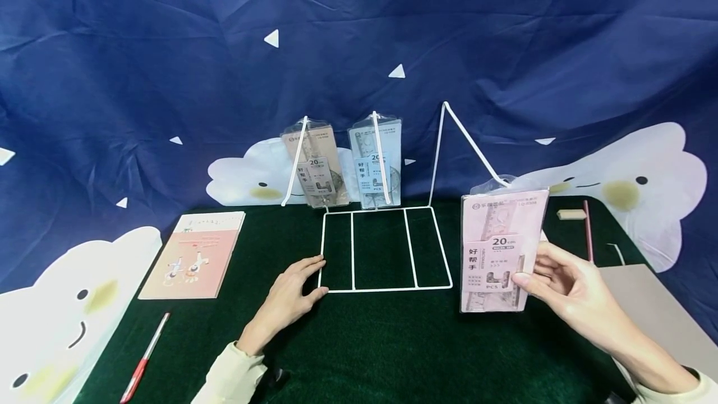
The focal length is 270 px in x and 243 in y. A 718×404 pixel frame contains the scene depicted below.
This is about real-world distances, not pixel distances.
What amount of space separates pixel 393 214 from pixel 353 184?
0.405ft

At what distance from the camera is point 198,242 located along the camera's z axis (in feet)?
2.11

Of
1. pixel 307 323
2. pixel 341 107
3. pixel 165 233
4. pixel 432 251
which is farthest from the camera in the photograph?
pixel 165 233

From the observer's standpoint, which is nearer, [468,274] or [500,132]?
[468,274]

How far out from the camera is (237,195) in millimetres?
665

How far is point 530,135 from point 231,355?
23.42 inches

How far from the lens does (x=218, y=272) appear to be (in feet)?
1.92

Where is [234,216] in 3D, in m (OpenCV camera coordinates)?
(-0.307, 0.042, 0.696)

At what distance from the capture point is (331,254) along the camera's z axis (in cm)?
58.7

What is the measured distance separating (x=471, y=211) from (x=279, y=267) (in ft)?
1.42

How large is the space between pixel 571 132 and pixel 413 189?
298 mm

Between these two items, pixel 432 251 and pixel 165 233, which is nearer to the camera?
pixel 432 251

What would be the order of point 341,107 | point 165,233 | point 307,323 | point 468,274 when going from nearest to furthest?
point 468,274, point 341,107, point 307,323, point 165,233

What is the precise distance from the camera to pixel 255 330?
1.393 feet

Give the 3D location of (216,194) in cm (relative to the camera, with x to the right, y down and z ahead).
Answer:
(-34.2, -2.1, 67.4)

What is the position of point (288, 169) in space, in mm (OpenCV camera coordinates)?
(-129, -72, 536)

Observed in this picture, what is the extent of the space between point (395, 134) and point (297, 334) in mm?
429

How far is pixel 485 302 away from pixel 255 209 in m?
0.58

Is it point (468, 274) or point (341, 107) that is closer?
point (468, 274)

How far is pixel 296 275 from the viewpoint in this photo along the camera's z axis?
49.5 cm

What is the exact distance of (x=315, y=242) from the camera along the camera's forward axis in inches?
24.10

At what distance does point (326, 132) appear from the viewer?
445 mm

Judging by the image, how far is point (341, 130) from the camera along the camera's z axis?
48.4 centimetres
